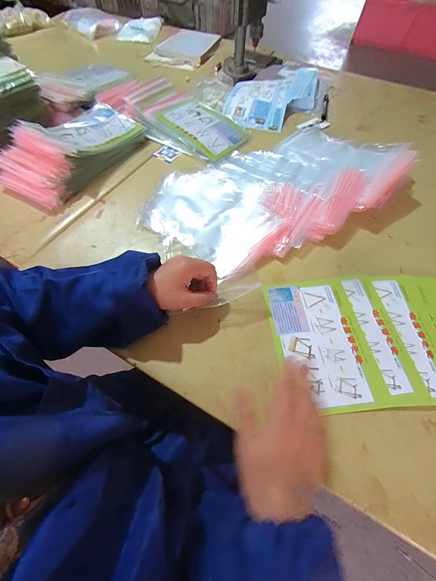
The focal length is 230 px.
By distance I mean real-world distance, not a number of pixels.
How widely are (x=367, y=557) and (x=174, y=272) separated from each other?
112.5cm

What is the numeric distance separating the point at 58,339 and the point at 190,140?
21.06 inches

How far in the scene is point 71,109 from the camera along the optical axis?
1.987 ft

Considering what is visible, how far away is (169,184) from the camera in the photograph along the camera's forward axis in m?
0.525

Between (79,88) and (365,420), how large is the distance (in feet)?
3.102

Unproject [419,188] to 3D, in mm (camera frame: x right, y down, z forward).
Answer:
(466, -237, 544)

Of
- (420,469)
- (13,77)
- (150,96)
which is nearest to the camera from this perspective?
(420,469)

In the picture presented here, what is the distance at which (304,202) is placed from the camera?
46.9 centimetres

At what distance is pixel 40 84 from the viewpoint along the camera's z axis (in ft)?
1.810

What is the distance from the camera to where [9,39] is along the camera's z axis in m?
0.928

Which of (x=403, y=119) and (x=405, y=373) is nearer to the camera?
(x=405, y=373)

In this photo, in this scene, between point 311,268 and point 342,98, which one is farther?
point 342,98

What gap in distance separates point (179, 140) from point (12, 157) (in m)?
0.362

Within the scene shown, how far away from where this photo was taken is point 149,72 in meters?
0.792

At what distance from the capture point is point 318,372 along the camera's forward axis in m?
0.350

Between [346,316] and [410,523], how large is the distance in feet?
0.836

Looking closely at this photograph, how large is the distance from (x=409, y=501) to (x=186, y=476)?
0.306 metres

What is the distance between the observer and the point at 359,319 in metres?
0.386

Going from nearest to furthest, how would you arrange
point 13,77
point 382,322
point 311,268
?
point 382,322
point 311,268
point 13,77

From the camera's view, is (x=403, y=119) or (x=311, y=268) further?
(x=403, y=119)

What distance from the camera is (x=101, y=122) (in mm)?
593

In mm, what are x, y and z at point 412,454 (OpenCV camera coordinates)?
(253, 213, 304)

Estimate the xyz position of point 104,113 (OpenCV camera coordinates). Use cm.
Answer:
(-29.1, -45.4, 60.1)
